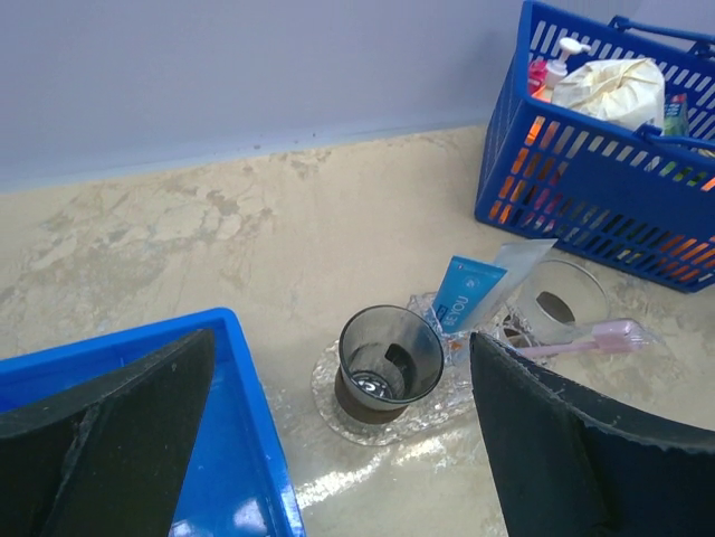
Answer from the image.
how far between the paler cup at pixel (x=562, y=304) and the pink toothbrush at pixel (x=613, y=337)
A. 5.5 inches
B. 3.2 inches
A
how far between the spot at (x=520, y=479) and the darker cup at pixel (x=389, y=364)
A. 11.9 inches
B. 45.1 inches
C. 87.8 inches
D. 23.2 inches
A
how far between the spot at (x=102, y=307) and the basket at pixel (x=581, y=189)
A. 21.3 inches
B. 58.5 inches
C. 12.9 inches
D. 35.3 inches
A
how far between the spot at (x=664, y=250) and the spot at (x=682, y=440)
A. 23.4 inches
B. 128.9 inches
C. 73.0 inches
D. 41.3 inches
A
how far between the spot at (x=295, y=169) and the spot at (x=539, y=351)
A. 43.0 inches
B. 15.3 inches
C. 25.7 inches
B
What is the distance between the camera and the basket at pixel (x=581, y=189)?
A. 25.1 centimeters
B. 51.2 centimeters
B
